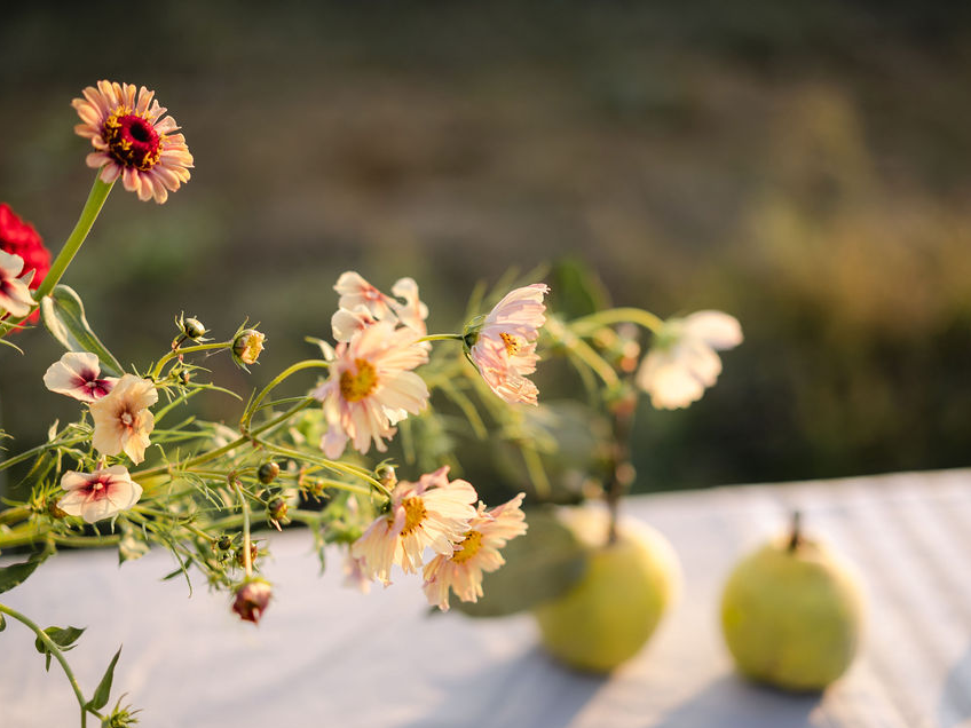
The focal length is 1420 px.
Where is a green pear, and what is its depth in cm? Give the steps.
Position in the image: (610, 594)
Edges: (573, 667), (646, 524)
Size in pixels = √((646 − 573)² + (667 − 524)²) = 161 px
Physical size ≈ 9.0 cm
Distance from the camera = focal length × physical size / size in pixels = 1420 × 9.0 / 161 = 79.4 cm
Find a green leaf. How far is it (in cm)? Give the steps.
Position in the image: (531, 569)
Edges: (471, 616), (571, 532)
Size in pixels = √((571 − 471)² + (616 − 532)²) = 131 px
Physical size ≈ 7.1 cm
Distance from the camera = focal length × physical size / size in pixels = 1420 × 7.1 / 131 = 77.0 cm
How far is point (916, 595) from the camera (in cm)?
90.9
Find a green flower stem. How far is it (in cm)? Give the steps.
Position in the image: (76, 237)
Edges: (39, 300), (105, 182)
Size in pixels = √((105 − 39)² + (300 − 182)²) = 135 px
Physical size ≈ 5.2 cm
Distance from the camera = focal length × physical size / size in pixels = 1420 × 5.2 / 135 = 54.7 cm
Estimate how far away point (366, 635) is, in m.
0.850
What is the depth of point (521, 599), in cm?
75.9
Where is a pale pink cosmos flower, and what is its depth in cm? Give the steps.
Position in the image: (371, 388)
Edges: (332, 457), (404, 329)
Size in pixels = √((404 − 332)² + (457 − 329)²) = 147 px
Physical size ≈ 5.4 cm
Distance from the camera = focal length × physical size / size in pixels = 1420 × 5.4 / 147 = 52.2 cm
